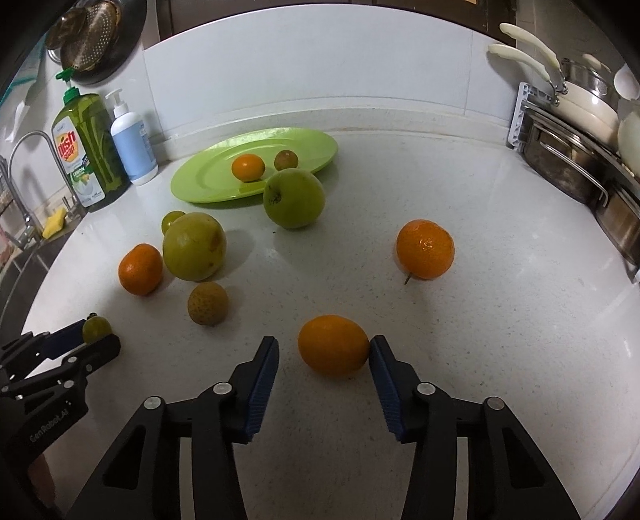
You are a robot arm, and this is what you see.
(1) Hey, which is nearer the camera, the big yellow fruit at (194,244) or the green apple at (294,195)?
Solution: The big yellow fruit
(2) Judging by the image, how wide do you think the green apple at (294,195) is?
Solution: Around 48 millimetres
